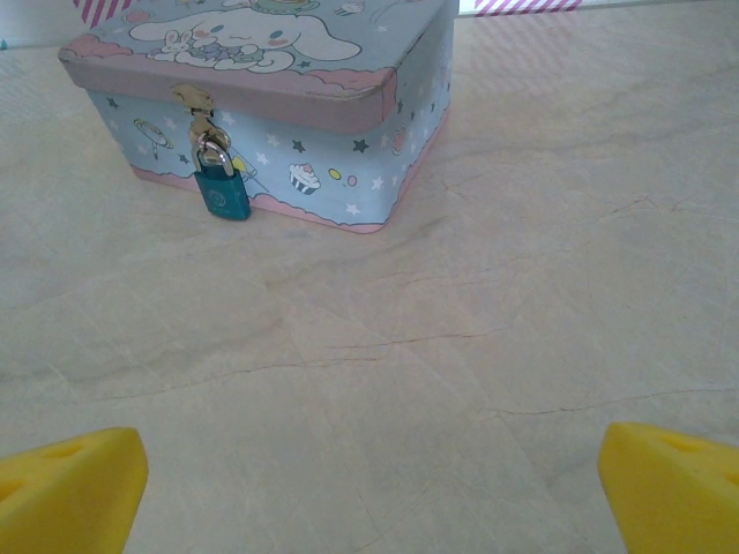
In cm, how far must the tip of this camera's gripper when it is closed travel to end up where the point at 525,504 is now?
8.1

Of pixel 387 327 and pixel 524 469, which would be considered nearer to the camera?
pixel 524 469

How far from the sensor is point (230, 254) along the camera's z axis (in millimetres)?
228

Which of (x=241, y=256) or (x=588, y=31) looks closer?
(x=241, y=256)

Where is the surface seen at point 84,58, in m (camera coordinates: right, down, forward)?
(-0.134, -0.106, 0.216)

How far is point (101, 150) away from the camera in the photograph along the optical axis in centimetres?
30.1

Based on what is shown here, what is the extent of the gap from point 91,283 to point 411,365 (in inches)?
6.44

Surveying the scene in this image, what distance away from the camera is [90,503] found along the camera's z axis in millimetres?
77

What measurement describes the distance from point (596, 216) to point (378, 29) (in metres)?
0.137

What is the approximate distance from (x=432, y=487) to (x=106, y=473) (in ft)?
0.340

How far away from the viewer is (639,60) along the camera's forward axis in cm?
31.5

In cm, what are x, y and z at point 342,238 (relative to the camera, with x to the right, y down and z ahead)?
(-1.1, -2.0, 22.8)

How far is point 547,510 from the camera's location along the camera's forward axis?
14.3cm

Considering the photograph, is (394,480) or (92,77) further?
(92,77)

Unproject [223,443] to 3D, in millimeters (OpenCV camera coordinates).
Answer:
(-52, 61, 166)

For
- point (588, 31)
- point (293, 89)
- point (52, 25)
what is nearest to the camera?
point (293, 89)

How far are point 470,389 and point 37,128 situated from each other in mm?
353

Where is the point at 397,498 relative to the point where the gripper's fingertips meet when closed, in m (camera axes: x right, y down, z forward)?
(0.010, 0.037, 0.056)

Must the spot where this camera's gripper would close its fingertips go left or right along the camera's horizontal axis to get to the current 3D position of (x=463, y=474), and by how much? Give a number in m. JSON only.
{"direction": "right", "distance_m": 0.032}

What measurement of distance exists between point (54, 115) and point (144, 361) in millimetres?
255

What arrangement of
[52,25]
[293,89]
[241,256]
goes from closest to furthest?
[293,89] < [241,256] < [52,25]

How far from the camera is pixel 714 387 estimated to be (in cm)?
16.3

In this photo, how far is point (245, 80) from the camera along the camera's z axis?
0.614ft

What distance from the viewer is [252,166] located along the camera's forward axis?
223 mm

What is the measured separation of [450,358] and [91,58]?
0.714 ft

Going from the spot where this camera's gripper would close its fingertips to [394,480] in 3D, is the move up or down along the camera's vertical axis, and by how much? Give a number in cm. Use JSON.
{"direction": "down", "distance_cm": 3.3}

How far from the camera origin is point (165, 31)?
0.746 ft
